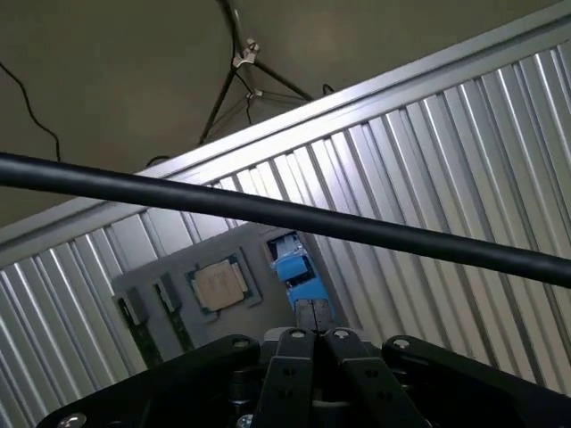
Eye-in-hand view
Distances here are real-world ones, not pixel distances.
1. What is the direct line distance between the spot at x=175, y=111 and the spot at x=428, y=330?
108.8 cm
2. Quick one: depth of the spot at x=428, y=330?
36.6 cm
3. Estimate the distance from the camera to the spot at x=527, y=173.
35.6 cm
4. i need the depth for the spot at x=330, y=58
121.3 cm
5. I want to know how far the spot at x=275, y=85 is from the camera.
109.2 cm
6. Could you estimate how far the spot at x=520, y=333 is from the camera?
36.7 cm
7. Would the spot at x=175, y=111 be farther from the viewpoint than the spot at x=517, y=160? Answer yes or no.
Yes
